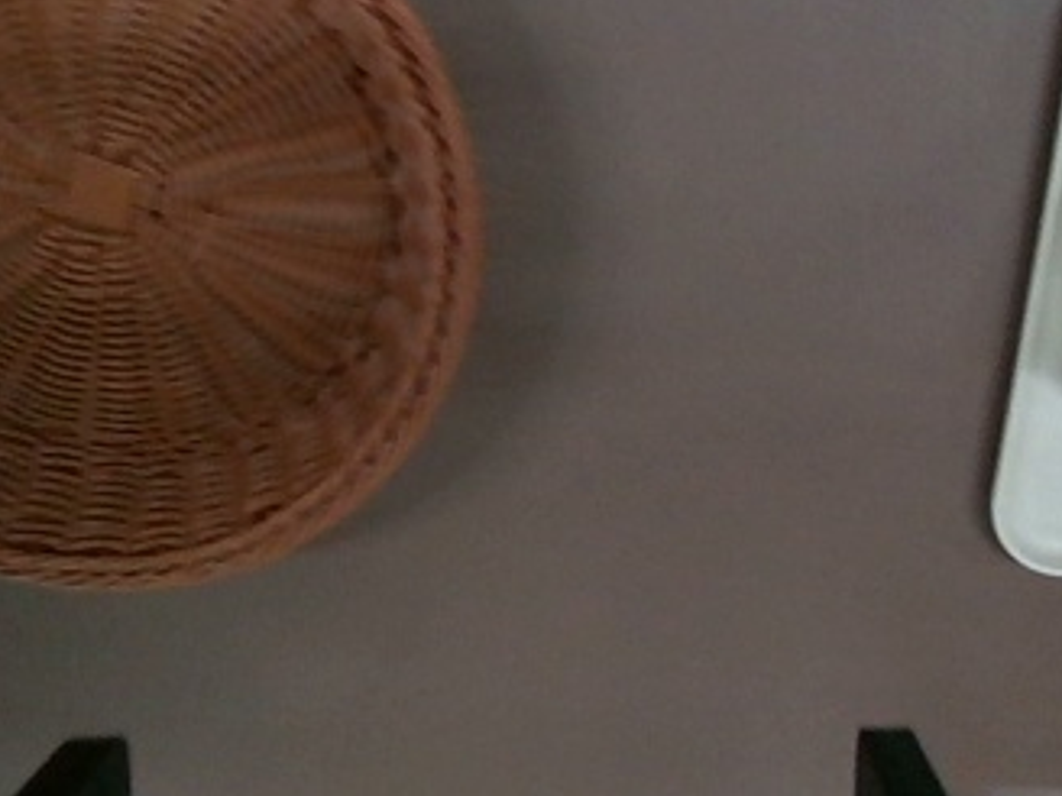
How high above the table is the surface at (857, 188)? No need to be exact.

0 cm.

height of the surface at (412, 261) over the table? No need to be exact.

3 cm.

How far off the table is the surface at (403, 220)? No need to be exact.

2 cm.

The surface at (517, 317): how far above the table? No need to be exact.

0 cm.

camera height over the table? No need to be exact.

49 cm.

